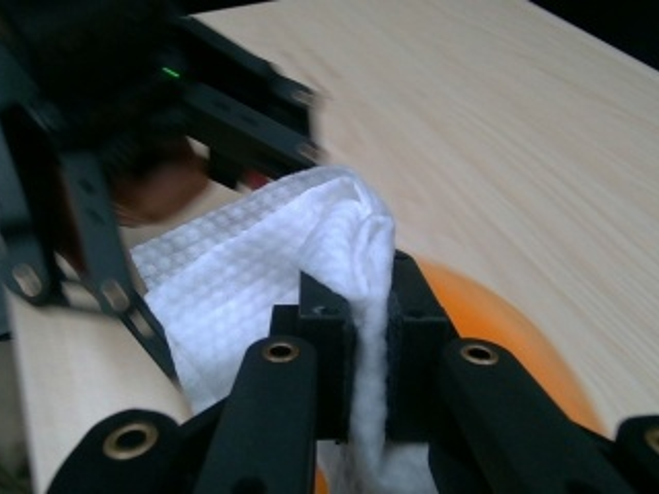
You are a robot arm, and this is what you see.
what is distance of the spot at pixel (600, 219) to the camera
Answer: Depth: 31.5cm.
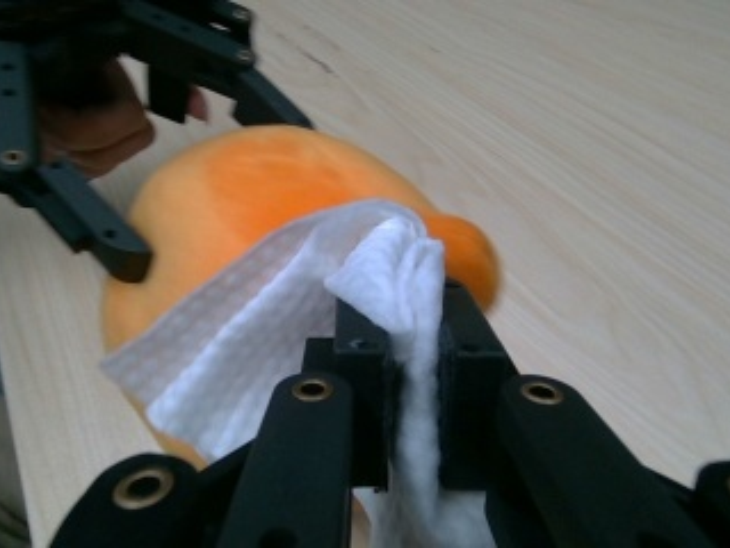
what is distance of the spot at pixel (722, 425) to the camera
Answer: Depth: 18.9cm.
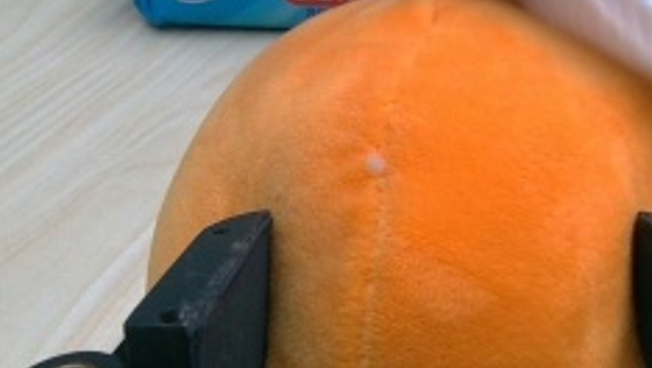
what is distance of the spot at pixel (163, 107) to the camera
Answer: Depth: 25.2cm.
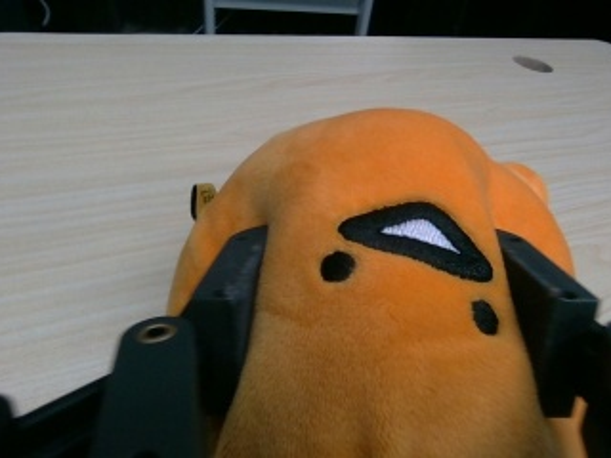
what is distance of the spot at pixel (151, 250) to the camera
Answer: Depth: 19.9cm.
